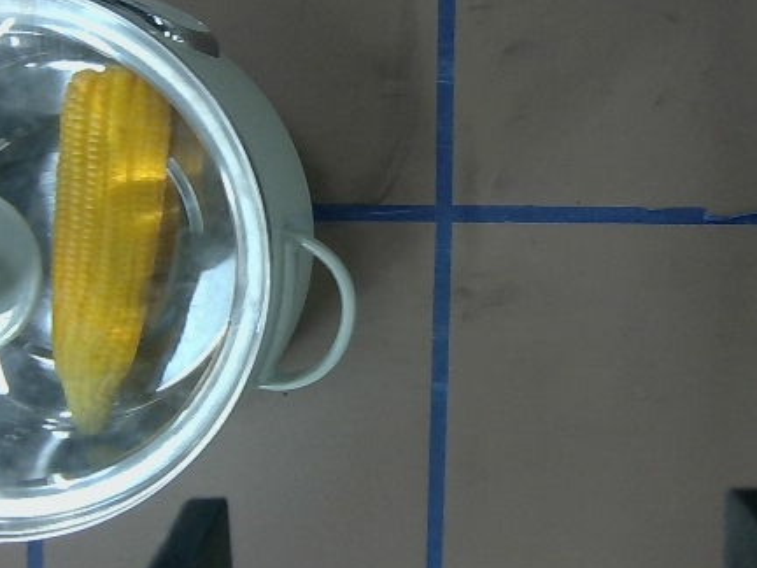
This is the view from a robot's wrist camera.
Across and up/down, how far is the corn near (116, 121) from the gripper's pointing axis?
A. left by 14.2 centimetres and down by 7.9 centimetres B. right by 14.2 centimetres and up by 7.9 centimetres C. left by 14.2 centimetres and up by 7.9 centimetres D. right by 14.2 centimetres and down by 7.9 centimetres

C

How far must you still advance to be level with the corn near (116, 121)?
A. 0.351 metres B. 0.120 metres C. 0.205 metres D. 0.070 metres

C

